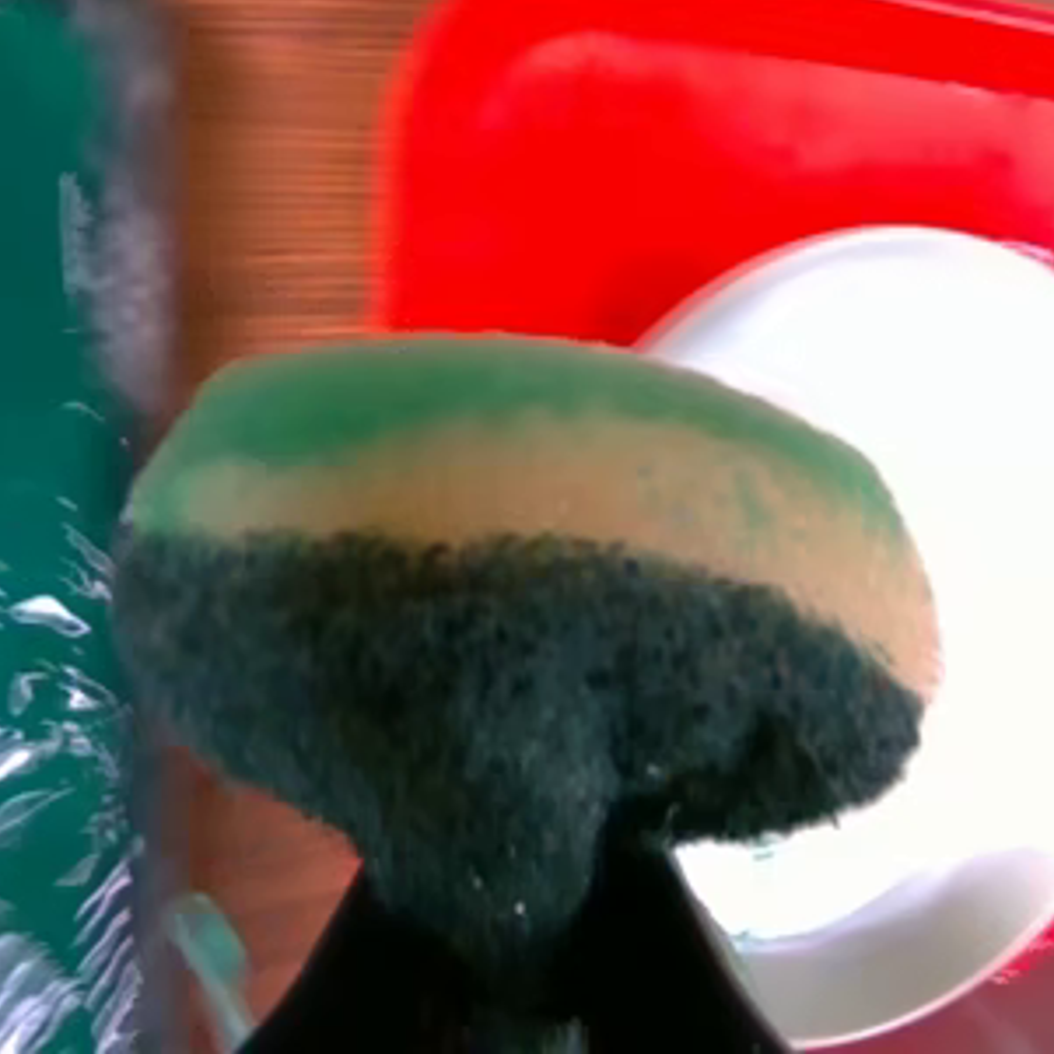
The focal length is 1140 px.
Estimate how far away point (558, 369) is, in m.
0.088
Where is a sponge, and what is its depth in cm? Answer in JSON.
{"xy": [519, 593], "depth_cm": 7.6}
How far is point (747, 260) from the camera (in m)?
0.250
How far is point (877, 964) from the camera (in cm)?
27.6
